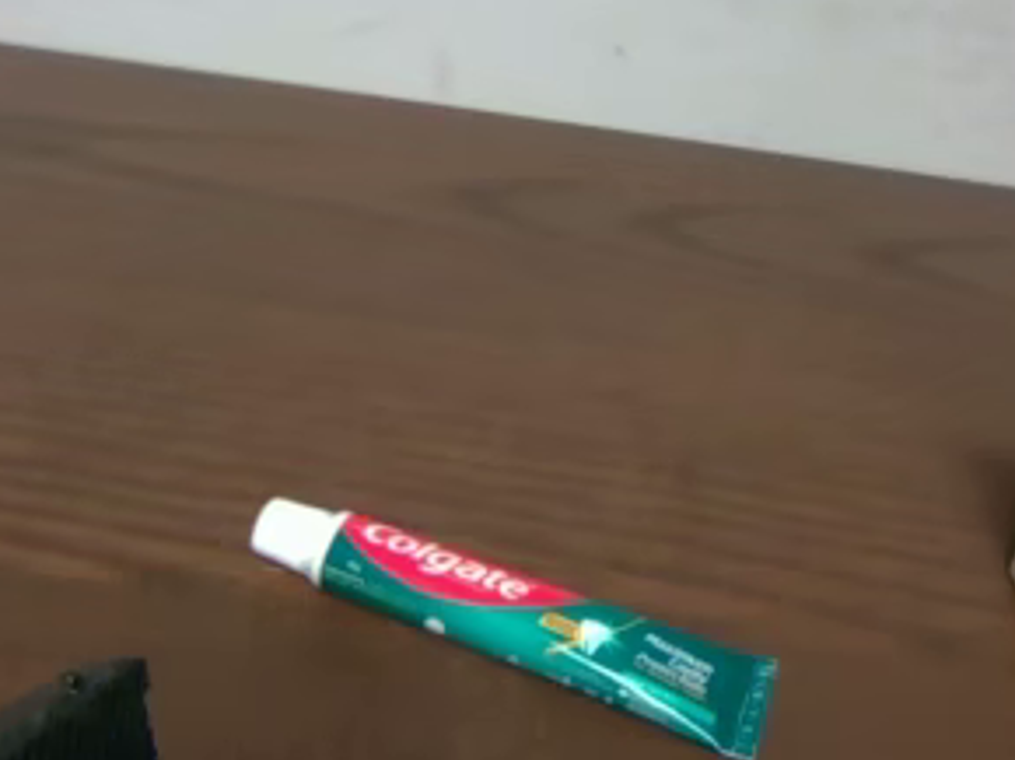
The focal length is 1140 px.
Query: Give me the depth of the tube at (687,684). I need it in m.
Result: 0.297 m.
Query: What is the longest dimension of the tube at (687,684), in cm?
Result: 14.6 cm.
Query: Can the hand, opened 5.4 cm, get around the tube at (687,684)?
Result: Yes.
